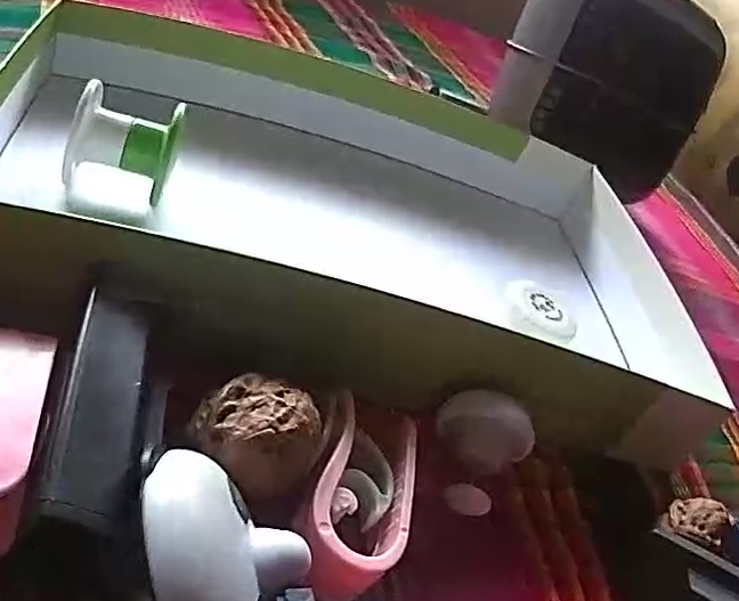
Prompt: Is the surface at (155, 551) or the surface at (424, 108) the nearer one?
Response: The surface at (155, 551).

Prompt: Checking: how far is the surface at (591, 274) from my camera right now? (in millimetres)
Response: About 302 mm.

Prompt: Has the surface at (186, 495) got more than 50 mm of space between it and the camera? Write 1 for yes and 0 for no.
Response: 1

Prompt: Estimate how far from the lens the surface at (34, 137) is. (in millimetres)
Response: About 216 mm.

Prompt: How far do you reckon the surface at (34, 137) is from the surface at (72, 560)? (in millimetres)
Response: About 155 mm.

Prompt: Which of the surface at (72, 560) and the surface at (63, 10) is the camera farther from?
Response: The surface at (63, 10).

